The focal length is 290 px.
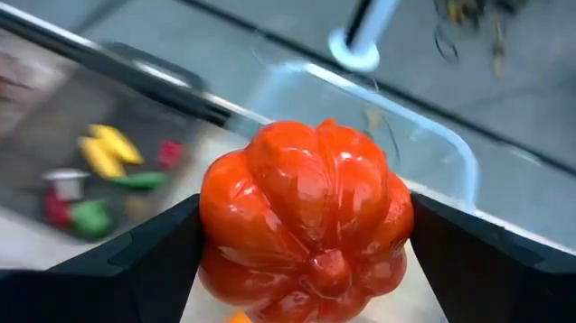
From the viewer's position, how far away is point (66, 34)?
39.7 cm

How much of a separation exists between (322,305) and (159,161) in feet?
1.015

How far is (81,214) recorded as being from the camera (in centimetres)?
28.6

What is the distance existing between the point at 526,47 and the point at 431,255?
2681 mm

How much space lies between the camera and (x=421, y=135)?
25.9cm

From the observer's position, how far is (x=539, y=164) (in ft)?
5.176

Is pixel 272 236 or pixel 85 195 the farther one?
pixel 85 195

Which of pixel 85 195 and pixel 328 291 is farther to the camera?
pixel 85 195

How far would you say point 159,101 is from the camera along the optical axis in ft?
1.260

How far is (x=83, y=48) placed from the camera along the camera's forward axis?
1.280ft

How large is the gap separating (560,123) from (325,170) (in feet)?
7.636

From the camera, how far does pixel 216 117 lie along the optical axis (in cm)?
37.7

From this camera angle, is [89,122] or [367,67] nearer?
[89,122]

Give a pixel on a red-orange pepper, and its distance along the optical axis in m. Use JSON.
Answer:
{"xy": [306, 211], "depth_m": 0.080}

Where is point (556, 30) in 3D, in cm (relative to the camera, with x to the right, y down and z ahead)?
(201.7, -98.8, 220.7)

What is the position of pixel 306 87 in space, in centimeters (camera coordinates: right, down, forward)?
(1.6, -6.6, 26.3)

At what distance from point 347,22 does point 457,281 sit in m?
2.000

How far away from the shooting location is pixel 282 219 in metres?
0.082
